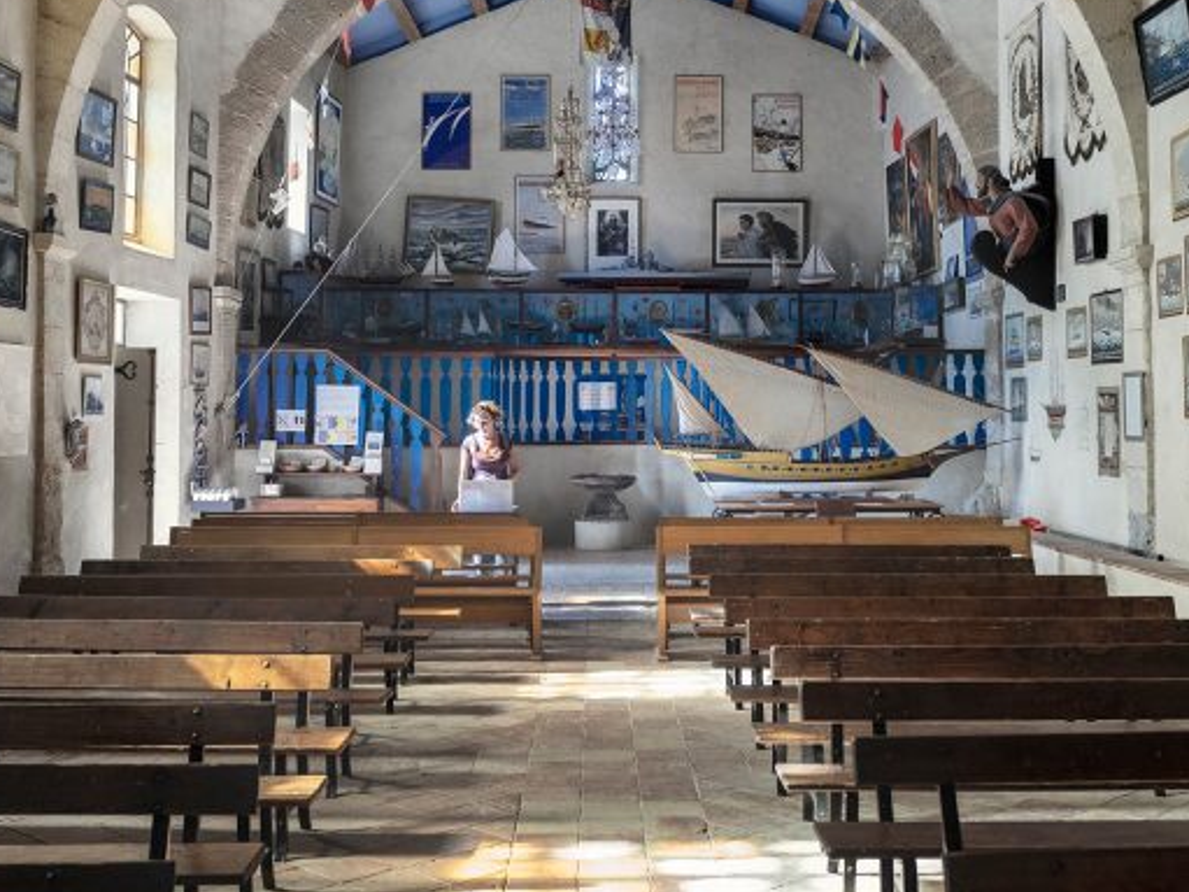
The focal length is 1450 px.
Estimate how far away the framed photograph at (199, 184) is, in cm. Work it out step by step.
Opposite edges: (200, 166), (198, 207)
Real size ~ 34.8 cm
Size in pixels = sqrt((200 - 198)**2 + (207 - 166)**2) = 41 px
Distance = focal length * real size / size in pixels = 1450 * 34.8 / 41 = 1230.7 cm
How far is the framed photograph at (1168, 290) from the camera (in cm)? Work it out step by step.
Opposite edges: (1167, 255), (1170, 317)
Real size ~ 34.6 cm
Size in pixels = sqrt((1170 - 1167)**2 + (317 - 255)**2) = 62 px
Distance = focal length * real size / size in pixels = 1450 * 34.6 / 62 = 809.2 cm
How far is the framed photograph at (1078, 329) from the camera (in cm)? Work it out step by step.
Opposite edges: (1075, 306), (1077, 358)
Real size ~ 34.4 cm
Size in pixels = sqrt((1077 - 1075)**2 + (358 - 306)**2) = 52 px
Distance = focal length * real size / size in pixels = 1450 * 34.4 / 52 = 959.2 cm
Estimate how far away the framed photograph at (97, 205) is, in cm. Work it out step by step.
Opposite edges: (96, 178), (96, 232)
Real size ~ 37.4 cm
Size in pixels = 232 - 178 = 54 px
Distance = focal length * real size / size in pixels = 1450 * 37.4 / 54 = 1004.3 cm
